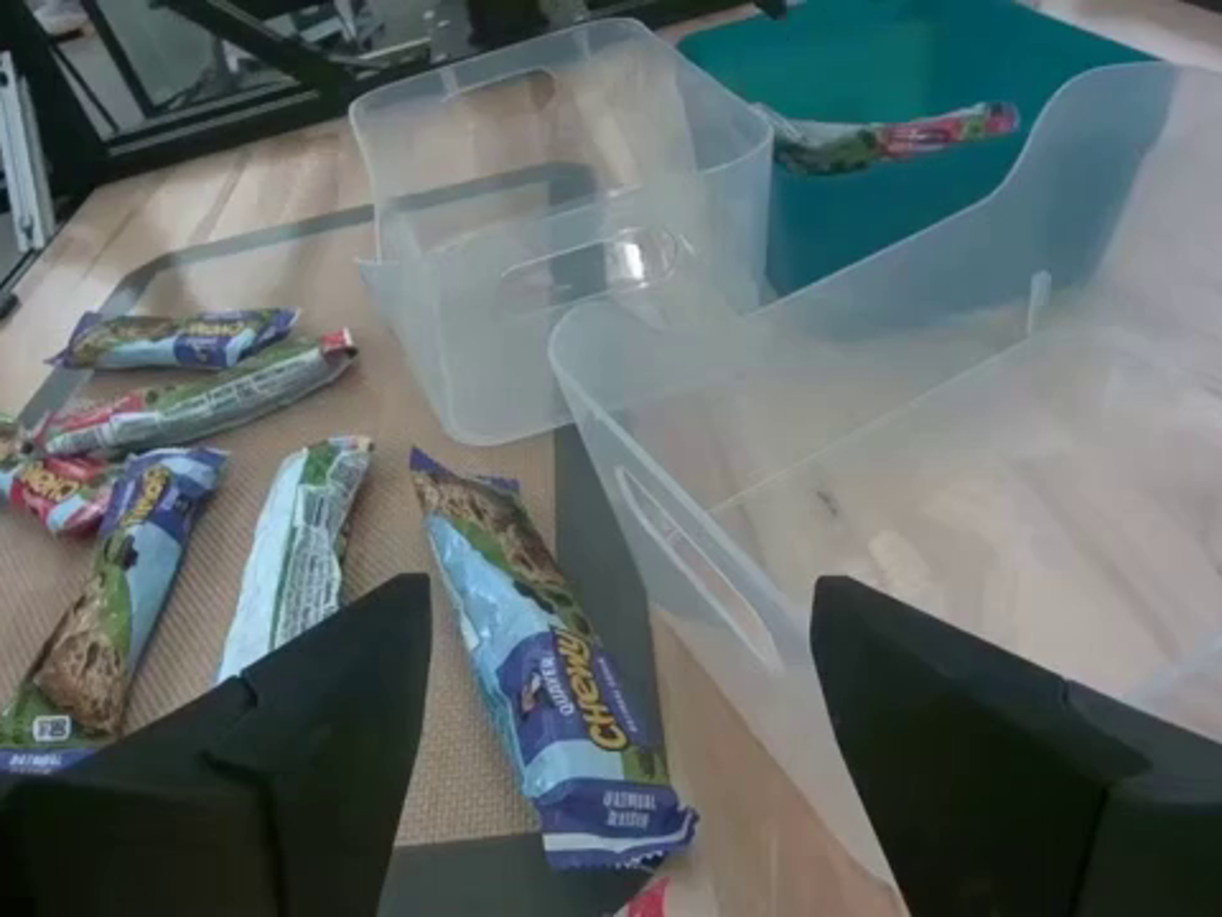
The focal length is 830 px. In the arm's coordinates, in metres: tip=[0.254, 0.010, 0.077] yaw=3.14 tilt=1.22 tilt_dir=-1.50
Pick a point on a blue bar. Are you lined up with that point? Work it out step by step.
Blue bar: pixel (540, 668)
Spot straight below the gripper: (691, 900)
Offset right in the image ≈ -0.026 m
Offset up in the image ≈ 0.043 m
Image right, in the arm's axes = (cos(yaw), sin(yaw)) = (cos(3.14), sin(3.14)) = (-1.000, 0.002)
Image up, in the arm's axes = (-sin(yaw), cos(yaw)) = (-0.002, -1.000)
Move = offset right × image right + offset up × image up = -0.026 × (-1.000, 0.002) + 0.043 × (-0.002, -1.000) = (0.026, -0.043) m
New position = tip + move = (0.254, 0.010) + (0.026, -0.043) = (0.280, -0.033) m
Length of the move = √(0.026² + (-0.043)²) = 0.050 m
Lined up (within 0.02 m)? 0.050 ≥ 0.02, so no
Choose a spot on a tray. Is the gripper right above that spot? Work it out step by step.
Tray: pixel (887, 62)
Spot straight below the gripper: (691, 900)
Offset right in the image ≈ 0.147 m
Offset up in the image ≈ 0.362 m
Image right, in the arm's axes = (cos(yaw), sin(yaw)) = (cos(3.14), sin(3.14)) = (-1.000, 0.002)
Image up, in the arm's axes = (-sin(yaw), cos(yaw)) = (-0.002, -1.000)
Move = offset right × image right + offset up × image up = 0.147 × (-1.000, 0.002) + 0.362 × (-0.002, -1.000) = (-0.148, -0.362) m
New position = tip + move = (0.254, 0.010) + (-0.148, -0.362) = (0.106, -0.352) m
Length of the move = √((-0.148)² + (-0.362)²) = 0.391 m
Lined up (within 0.02 m)? 0.391 ≥ 0.02, so no
